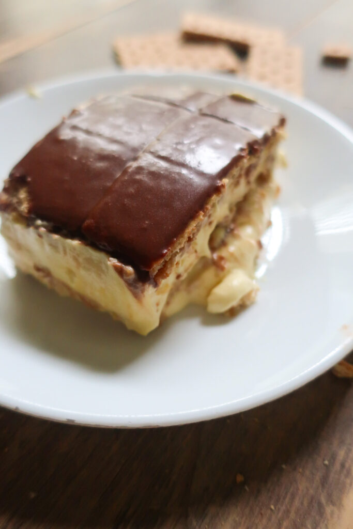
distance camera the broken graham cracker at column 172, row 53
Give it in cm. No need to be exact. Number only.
30
